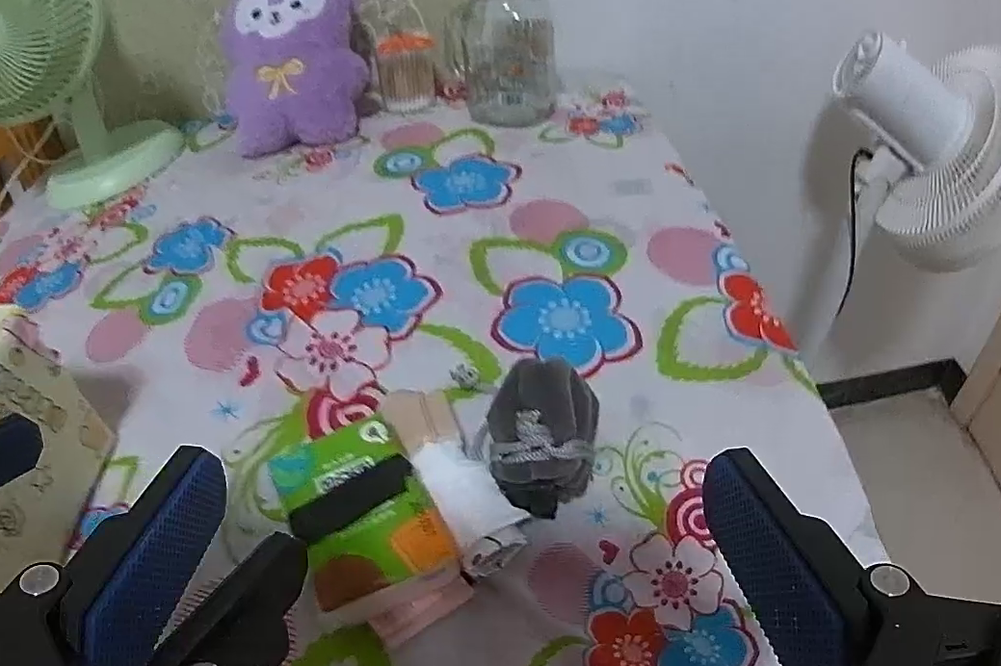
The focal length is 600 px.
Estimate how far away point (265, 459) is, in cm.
26.7
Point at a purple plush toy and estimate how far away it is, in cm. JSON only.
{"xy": [290, 56], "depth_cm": 50.3}
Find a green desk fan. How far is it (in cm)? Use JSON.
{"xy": [6, 32], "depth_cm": 35.9}
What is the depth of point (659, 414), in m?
0.27
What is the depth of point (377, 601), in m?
0.19
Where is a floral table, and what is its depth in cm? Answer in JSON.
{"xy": [565, 243], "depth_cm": 38.1}
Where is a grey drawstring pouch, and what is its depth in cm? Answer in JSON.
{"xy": [542, 431], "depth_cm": 21.6}
